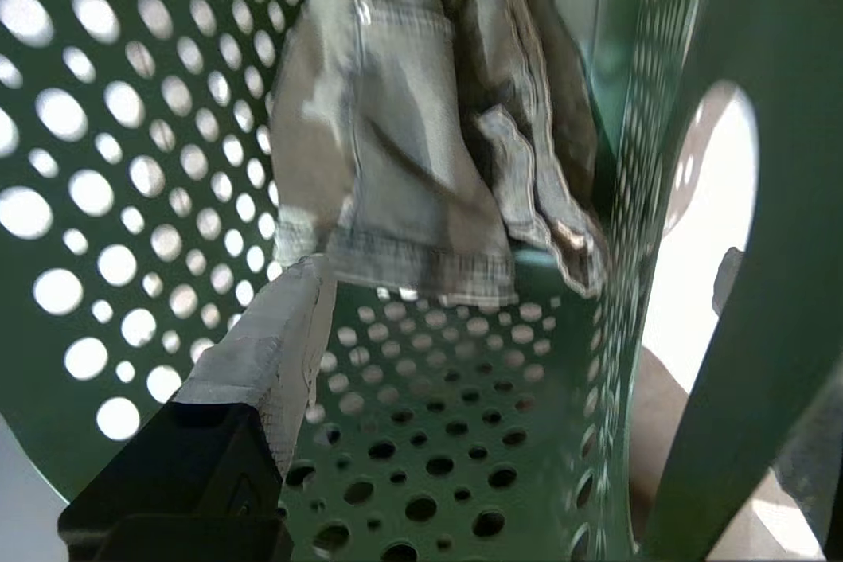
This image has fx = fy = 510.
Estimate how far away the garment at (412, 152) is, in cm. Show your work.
True span ≈ 18.6 cm
Endpoints: (274, 152), (555, 152)
Span in pixels = 555 − 274 = 281 px
Distance from the camera = focal length × true span ÷ span in pixels = 510 × 18.6 ÷ 281 = 33.8 cm
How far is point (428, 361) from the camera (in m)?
0.398
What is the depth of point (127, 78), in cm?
25.8
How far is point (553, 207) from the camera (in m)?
0.339
